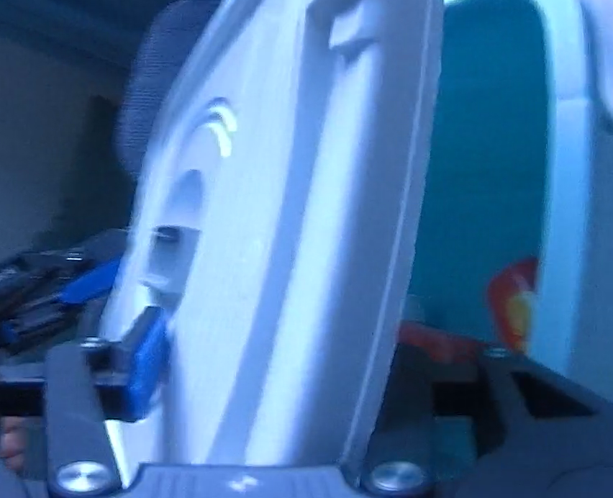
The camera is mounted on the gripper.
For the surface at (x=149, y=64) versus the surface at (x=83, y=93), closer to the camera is the surface at (x=149, y=64).
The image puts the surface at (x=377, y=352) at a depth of 7.0cm.
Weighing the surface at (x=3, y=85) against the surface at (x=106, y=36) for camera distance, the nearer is the surface at (x=106, y=36).
